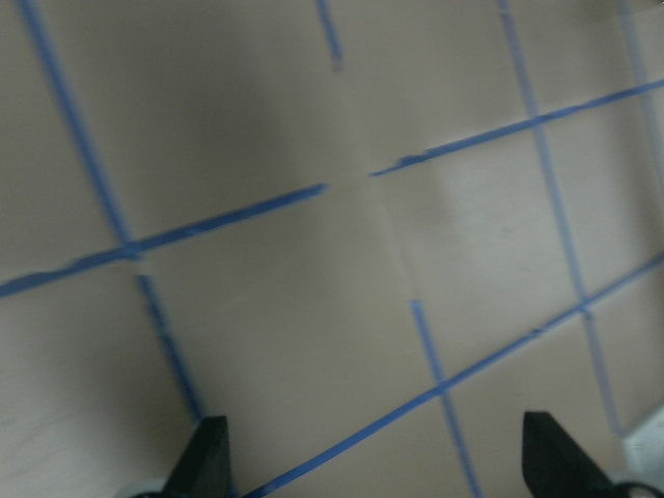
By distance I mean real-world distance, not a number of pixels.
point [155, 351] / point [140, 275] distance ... 7 centimeters.
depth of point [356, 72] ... 47 centimeters.
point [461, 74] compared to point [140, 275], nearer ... Point [140, 275].
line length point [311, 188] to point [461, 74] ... 19 centimeters.
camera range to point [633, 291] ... 55 centimeters.
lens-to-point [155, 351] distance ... 43 centimeters.
